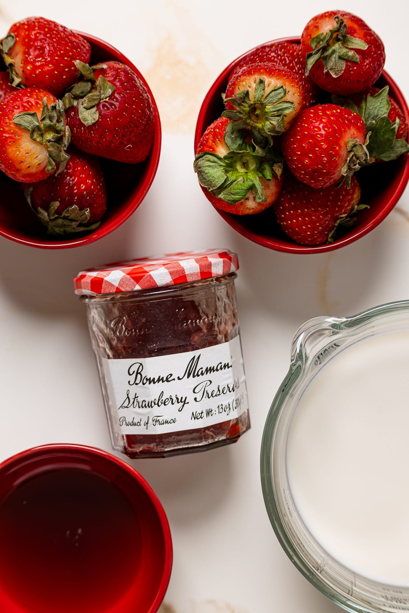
Operator: Which one is closer to the lens, the spot at x=322, y=300 or the red jam jar lid located at x=156, y=272, in this image? Format: JSON
Robot: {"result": "red jam jar lid located at x=156, y=272"}
Operator: Which one is closer to the lens, the fresh strawberry located at x=111, y=113 or the spot at x=250, y=319, in this image? Format: JSON
Robot: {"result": "fresh strawberry located at x=111, y=113"}
Operator: Estimate how far from the lens the glass jam jar located at x=167, y=351 is. I need it in mm. Format: JSON
Robot: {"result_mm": 382}
Operator: Looking at this photo, what's the depth of the spot at x=0, y=186? I need it in mm. Format: JSON
Robot: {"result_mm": 418}
Operator: How much distance separates the camera from the spot at x=194, y=14? I need it in mm. Format: JSON
Robot: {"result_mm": 436}
